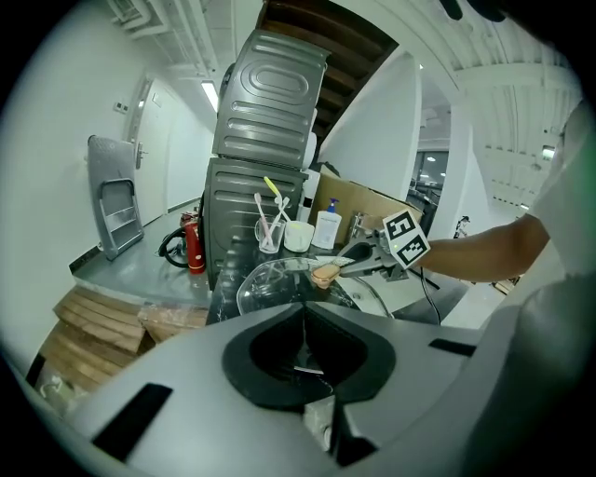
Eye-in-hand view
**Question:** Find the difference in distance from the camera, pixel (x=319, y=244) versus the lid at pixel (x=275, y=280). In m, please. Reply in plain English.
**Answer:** Relative to the lid at pixel (x=275, y=280), pixel (x=319, y=244) is further back by 0.258 m.

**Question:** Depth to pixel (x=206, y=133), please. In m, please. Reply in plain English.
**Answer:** Seen from the camera, pixel (x=206, y=133) lies at a depth of 2.663 m.

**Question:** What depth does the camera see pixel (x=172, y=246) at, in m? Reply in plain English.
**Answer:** The range from the camera to pixel (x=172, y=246) is 1.141 m.

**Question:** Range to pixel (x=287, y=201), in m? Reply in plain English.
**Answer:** In this image, the depth of pixel (x=287, y=201) is roughly 0.461 m.

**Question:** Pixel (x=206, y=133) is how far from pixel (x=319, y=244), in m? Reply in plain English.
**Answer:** Between pixel (x=319, y=244) and pixel (x=206, y=133), the distance is 4.107 m.

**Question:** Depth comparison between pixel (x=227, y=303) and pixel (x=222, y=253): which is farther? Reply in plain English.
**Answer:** In this photo, of pixel (x=227, y=303) and pixel (x=222, y=253), the more distant one is pixel (x=222, y=253).

